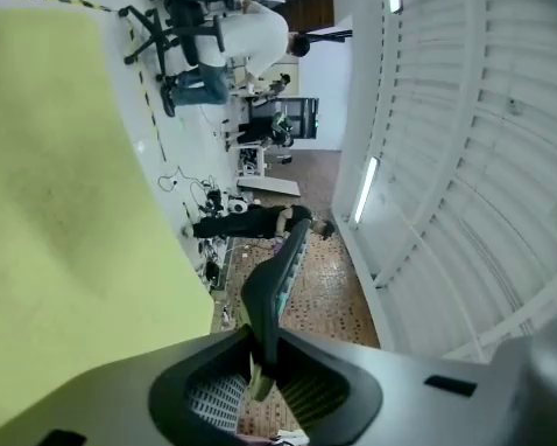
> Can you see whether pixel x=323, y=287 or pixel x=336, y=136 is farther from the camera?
pixel x=336, y=136
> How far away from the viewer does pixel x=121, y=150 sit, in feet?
0.5 feet
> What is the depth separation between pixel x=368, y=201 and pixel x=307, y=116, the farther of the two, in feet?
12.2 feet
